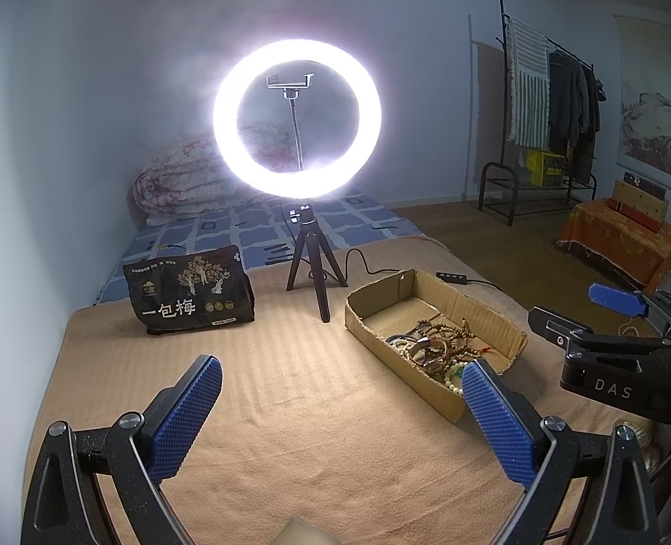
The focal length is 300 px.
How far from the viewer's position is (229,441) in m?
0.319

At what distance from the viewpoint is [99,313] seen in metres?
0.540

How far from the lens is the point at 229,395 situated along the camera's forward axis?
1.261ft

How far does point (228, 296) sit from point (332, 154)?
11.87 inches

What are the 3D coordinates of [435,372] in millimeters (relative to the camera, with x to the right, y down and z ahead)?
(144, 144, 391)

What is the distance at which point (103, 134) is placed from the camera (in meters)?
0.735

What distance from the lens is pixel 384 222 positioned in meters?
0.964

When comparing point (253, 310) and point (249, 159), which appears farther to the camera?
point (253, 310)

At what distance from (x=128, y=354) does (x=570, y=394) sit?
30.23 inches

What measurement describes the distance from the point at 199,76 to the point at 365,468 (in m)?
1.683

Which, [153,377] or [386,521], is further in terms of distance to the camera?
[153,377]

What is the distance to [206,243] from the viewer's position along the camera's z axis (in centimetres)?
89.1

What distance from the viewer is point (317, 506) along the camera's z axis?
0.247 m

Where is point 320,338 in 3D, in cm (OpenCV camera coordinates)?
(-2.6, 11.1, 48.9)

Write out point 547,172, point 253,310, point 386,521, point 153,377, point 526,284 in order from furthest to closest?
point 547,172 > point 526,284 > point 253,310 > point 153,377 > point 386,521

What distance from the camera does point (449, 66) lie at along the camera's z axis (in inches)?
63.16

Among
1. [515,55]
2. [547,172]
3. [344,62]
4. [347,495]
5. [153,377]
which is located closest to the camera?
[347,495]

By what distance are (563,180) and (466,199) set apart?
105.1 cm

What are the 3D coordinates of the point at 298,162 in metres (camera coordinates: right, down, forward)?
(-0.059, -0.177, 0.452)

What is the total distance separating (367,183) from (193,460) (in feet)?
6.022

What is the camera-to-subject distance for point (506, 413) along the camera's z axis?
0.074m

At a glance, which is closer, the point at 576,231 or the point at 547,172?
the point at 576,231

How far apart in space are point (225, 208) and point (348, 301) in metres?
0.905
